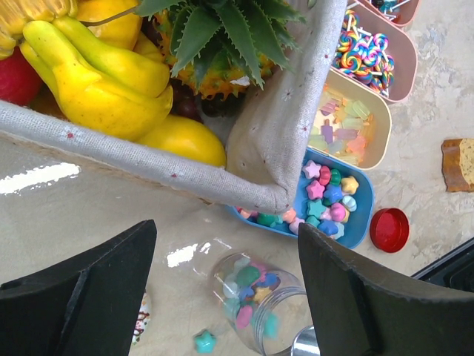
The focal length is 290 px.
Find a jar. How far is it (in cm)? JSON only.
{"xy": [262, 300], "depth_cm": 23.0}
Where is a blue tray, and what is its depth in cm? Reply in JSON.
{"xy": [359, 219], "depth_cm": 36.9}
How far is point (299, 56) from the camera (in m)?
0.19
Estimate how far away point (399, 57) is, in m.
0.40
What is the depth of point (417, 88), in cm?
45.2
